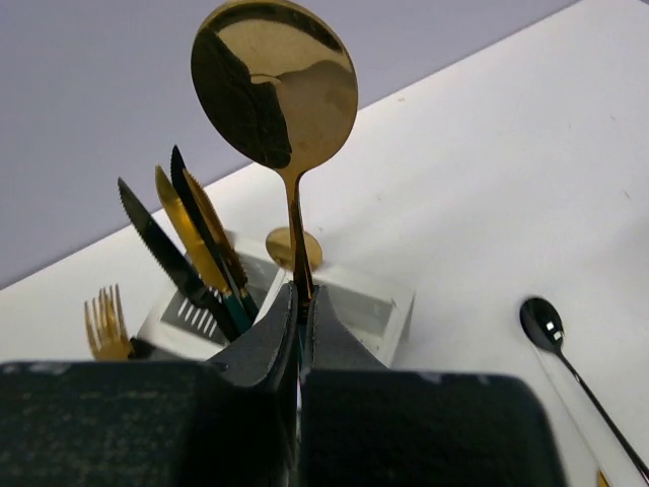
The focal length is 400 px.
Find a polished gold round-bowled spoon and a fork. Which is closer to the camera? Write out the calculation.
Polished gold round-bowled spoon: at (274, 75), depth ≈ 9.7 cm
Fork: at (106, 334), depth ≈ 28.0 cm
Comparison: 9.7 < 28.0
Closer to the camera: polished gold round-bowled spoon
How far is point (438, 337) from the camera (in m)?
0.399
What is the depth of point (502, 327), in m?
0.395
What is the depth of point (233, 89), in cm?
9.9
